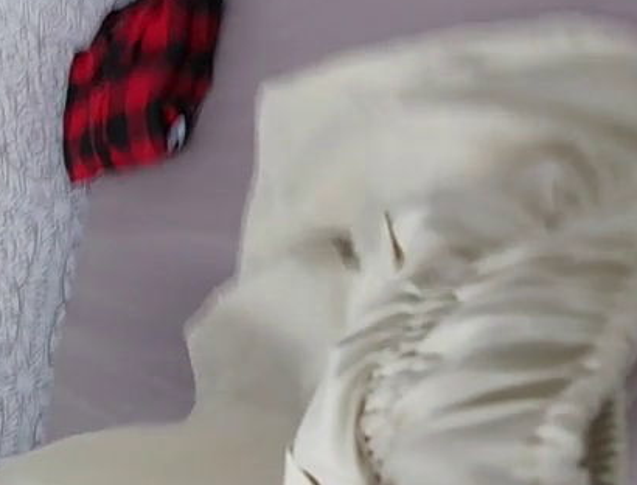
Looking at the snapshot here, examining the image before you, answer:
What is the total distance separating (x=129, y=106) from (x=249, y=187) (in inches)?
7.17

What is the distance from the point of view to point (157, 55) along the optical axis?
0.635 meters

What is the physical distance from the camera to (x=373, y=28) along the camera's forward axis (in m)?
0.506

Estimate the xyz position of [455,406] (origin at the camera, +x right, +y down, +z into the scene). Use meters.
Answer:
(0.018, 0.022, 0.083)

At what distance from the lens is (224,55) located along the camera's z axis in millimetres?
641

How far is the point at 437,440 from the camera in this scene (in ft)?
0.261

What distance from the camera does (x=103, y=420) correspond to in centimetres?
61.9

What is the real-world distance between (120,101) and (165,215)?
132 millimetres

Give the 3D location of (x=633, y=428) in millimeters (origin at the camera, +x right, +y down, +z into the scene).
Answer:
(158, 98, 297)

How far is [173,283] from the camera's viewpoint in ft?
1.931

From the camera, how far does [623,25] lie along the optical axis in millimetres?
357

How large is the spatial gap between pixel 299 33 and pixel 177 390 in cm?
33.1

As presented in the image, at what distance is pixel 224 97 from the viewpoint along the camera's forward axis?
2.031ft

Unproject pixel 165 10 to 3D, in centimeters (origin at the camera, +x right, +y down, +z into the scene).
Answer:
(-16.7, -23.8, 64.2)

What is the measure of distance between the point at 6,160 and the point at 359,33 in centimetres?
48.9

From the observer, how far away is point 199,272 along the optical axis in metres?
0.566

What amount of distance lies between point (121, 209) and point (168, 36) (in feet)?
0.628

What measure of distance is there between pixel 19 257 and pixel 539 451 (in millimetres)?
798
